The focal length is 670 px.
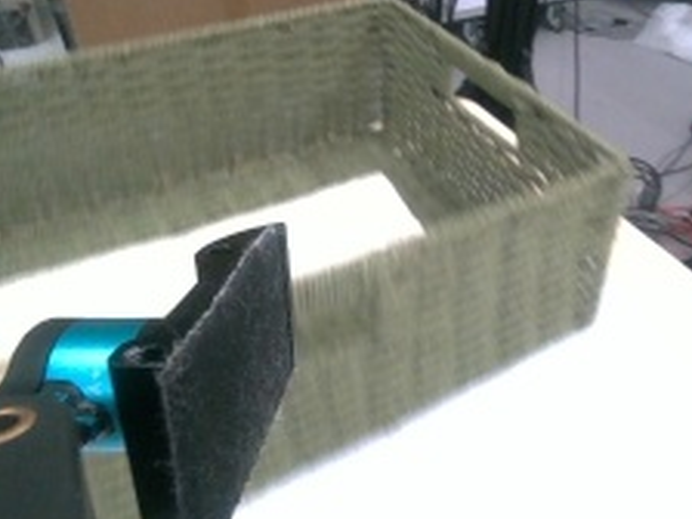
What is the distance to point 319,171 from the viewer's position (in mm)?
528

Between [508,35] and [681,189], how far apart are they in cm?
63.8

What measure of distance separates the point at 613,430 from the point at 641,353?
0.203ft

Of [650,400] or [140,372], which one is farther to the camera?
[650,400]

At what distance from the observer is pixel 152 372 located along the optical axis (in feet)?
0.23

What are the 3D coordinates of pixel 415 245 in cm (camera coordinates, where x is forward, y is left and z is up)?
(29.2, -3.1, 0.6)

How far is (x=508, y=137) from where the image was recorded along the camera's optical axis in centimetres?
42.4

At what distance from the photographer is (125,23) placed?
65.95 inches

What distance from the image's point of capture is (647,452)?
339 millimetres

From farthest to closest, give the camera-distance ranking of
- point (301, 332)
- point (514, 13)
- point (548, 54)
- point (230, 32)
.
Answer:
point (548, 54) → point (514, 13) → point (230, 32) → point (301, 332)

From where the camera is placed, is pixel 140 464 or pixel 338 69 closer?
pixel 140 464

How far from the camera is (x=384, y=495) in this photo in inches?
13.18

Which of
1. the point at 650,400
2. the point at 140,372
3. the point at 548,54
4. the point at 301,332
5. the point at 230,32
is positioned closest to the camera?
the point at 140,372

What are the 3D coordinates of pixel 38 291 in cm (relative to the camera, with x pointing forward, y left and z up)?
(44.1, 18.3, -1.9)

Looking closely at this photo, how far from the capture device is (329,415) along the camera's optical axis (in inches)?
13.08

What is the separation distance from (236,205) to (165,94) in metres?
0.09

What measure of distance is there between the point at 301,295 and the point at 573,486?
174mm

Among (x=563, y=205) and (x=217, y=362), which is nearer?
(x=217, y=362)

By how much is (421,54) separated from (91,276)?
0.870 feet

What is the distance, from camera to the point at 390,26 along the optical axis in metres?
0.50

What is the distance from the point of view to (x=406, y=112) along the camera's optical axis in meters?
0.52

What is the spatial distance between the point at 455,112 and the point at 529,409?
21.1 cm

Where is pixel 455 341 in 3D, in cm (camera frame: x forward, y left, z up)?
(34.6, -5.7, -4.2)
